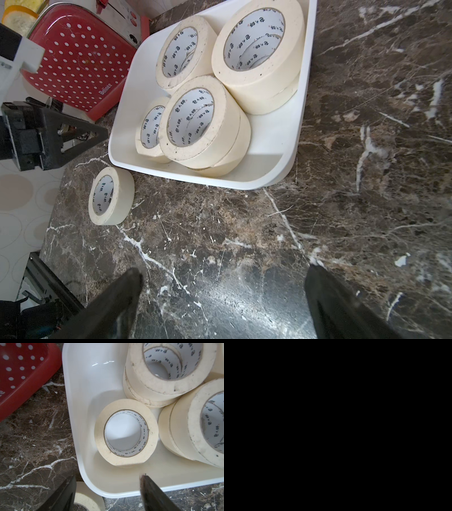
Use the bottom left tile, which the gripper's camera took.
how far is the hand from the single roll at (126, 433) at the finger tips
Give it in meters.
0.124 m
